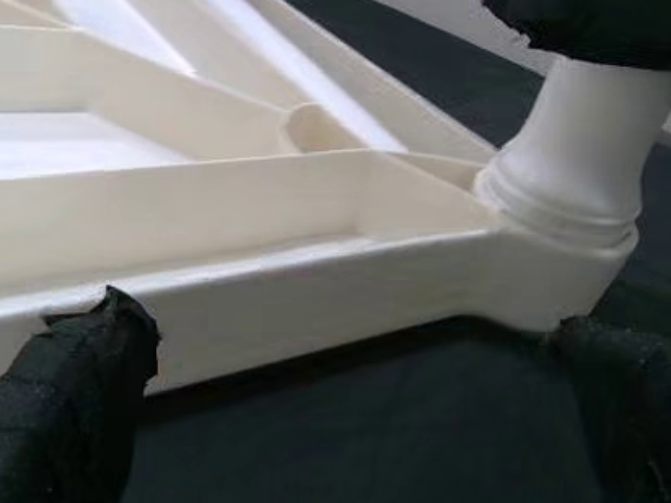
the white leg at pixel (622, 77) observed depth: 0.194 m
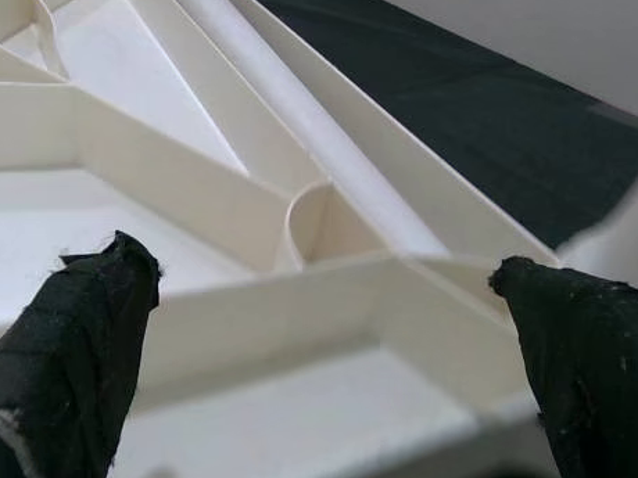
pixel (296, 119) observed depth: 0.233 m
